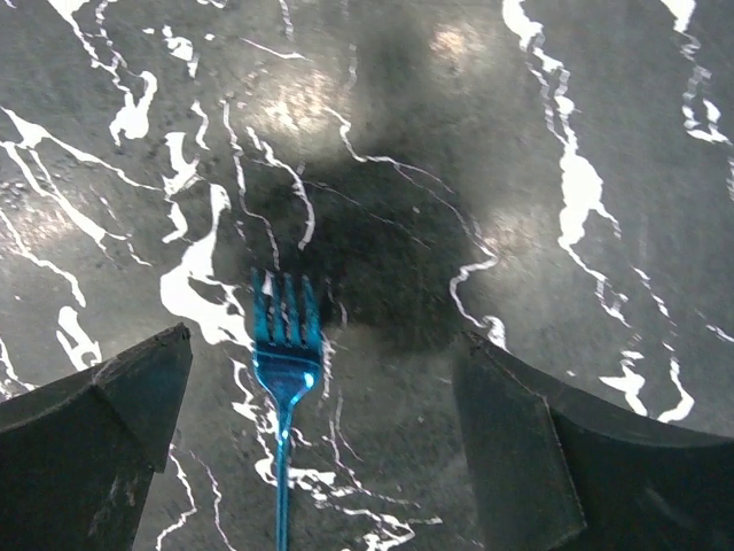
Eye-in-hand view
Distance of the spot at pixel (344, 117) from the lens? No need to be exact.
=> It's roughly 15cm from the lens.
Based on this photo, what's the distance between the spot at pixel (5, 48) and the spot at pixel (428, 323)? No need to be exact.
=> It comes to 16cm.
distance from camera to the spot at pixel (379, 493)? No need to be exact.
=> 20cm.
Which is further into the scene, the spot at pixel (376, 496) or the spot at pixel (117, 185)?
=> The spot at pixel (376, 496) is the more distant one.
